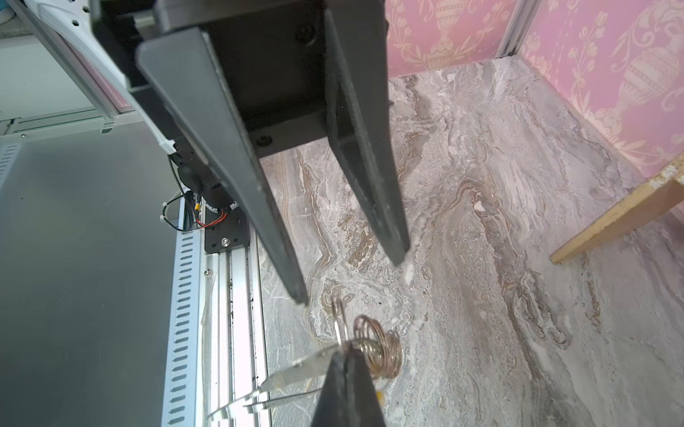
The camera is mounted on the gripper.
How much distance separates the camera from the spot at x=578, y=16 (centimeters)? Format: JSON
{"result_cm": 59.1}
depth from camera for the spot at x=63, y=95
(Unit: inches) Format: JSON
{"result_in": 25.5}
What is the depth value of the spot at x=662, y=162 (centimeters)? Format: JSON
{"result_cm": 50.8}
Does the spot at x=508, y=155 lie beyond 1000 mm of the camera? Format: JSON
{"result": false}
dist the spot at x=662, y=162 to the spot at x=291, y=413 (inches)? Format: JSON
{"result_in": 29.1}
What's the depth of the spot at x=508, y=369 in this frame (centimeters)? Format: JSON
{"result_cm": 37.5}
